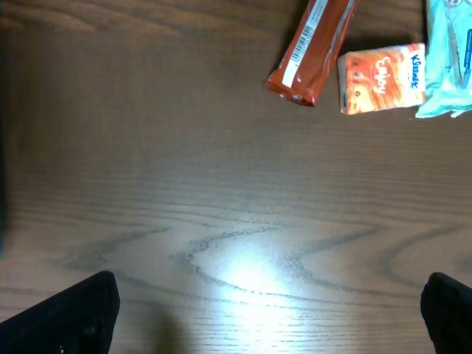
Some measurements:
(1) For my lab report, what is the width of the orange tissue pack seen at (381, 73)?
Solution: Approx. 2.0 in.
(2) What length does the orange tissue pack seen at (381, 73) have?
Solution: Approx. 3.0 in.
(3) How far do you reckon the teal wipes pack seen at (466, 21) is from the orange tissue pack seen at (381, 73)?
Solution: Approx. 3.1 in.
